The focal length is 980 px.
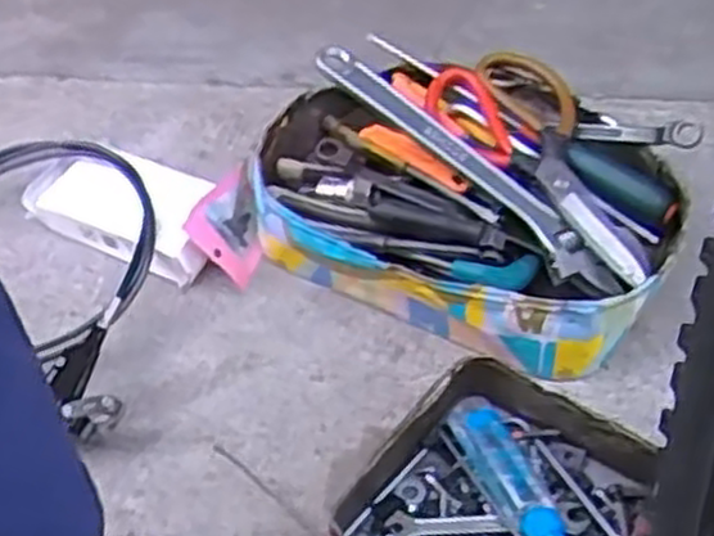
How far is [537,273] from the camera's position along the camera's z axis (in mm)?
707

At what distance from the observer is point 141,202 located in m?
0.755

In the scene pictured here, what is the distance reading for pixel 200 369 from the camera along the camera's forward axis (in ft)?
2.292

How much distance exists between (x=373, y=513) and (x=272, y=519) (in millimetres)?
64

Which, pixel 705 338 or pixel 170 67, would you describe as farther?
pixel 170 67

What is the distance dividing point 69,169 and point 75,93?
18.7 cm

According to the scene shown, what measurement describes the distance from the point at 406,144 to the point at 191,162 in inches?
7.72

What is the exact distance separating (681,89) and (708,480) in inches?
20.10

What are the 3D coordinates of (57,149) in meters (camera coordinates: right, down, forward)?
(-0.243, -0.096, 0.803)

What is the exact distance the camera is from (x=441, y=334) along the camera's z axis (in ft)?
2.279

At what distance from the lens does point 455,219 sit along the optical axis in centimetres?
71.2

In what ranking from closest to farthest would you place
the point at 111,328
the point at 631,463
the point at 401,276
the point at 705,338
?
the point at 705,338, the point at 631,463, the point at 401,276, the point at 111,328

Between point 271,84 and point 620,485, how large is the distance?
0.495 meters

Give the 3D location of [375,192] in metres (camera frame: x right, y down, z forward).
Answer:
(0.014, -0.057, 0.735)

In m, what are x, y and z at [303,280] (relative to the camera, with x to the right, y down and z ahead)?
(-0.040, 0.010, 0.741)

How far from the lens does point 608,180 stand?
0.712 m

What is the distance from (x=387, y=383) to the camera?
2.219ft

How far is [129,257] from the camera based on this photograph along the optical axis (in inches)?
29.85

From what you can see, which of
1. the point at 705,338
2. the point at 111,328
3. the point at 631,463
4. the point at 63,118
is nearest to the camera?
the point at 705,338

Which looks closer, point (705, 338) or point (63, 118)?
point (705, 338)

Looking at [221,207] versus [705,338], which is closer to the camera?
[705,338]

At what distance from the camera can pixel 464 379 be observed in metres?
0.636

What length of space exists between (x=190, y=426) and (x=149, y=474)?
4.2 centimetres
